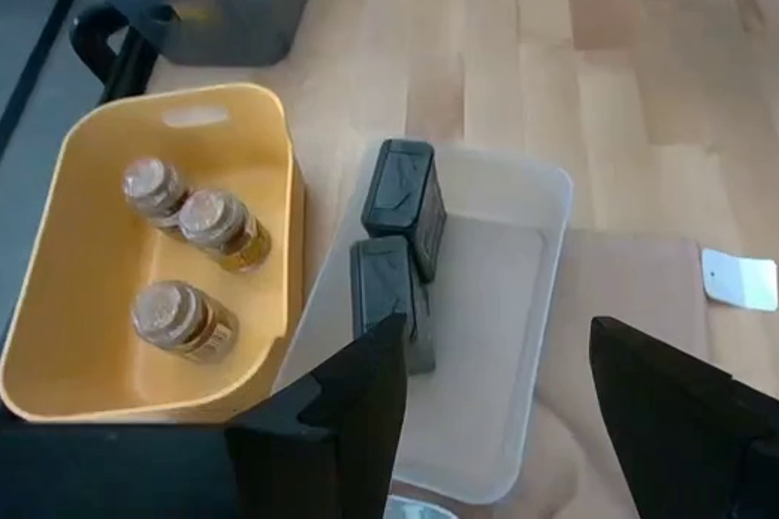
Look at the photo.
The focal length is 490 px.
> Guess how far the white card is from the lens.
31.5 cm.
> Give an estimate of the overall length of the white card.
4.7 cm.
